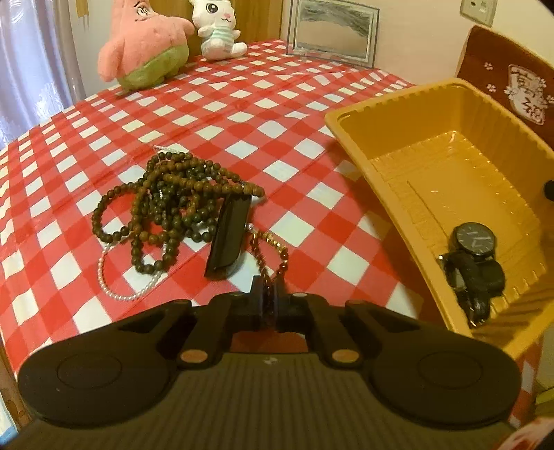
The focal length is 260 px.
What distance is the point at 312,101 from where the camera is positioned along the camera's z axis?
0.372 metres

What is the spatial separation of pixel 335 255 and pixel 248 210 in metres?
0.076

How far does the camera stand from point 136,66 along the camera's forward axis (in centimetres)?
34.3

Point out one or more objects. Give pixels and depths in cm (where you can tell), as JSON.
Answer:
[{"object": "pearl strand", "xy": [121, 294]}, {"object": "black clip", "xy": [228, 239], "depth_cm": 18.0}, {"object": "tangled wooden bead strands", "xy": [173, 204]}, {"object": "black watch", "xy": [474, 256], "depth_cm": 15.3}, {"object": "amber bead bracelet", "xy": [269, 252]}]

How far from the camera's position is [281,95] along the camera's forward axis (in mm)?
380

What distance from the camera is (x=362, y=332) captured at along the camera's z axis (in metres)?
0.075

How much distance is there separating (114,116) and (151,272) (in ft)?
0.992

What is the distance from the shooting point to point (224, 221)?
7.35 inches

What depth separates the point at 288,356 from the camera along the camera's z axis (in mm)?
61

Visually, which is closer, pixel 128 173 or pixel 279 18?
pixel 128 173

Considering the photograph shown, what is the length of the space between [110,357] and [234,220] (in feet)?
0.472

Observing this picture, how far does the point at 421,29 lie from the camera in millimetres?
423

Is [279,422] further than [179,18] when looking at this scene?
No

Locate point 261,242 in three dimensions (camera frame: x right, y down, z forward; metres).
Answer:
(-0.007, 0.018, 0.199)

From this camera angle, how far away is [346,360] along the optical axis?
0.057m

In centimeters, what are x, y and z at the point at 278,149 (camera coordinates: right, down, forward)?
(0.8, -7.9, 28.3)

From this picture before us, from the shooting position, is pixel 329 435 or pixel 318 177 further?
pixel 318 177

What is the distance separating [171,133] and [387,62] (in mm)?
593
